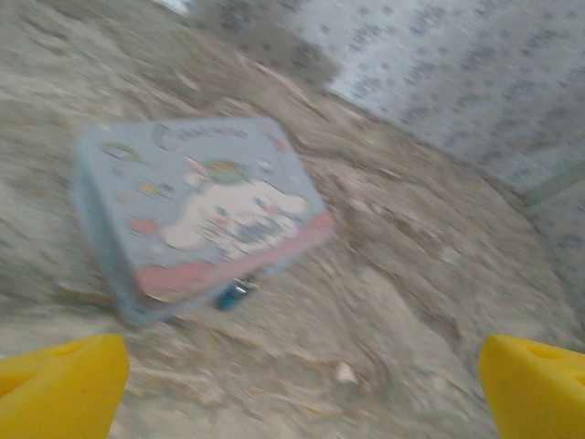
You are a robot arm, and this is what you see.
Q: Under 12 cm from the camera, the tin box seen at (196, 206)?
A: No
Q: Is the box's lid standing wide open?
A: No, it's closed.
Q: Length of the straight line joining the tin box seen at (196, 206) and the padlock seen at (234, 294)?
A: 7.9 cm
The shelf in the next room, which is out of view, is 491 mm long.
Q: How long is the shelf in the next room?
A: The shelf in the next room is 491 mm long.
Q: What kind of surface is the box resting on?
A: It is resting on a grey-brown surface with a marbled, streaky pattern.
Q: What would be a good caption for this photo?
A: A pale blue box with a white cartoon character on it, seen between two yellow gripper fingers.
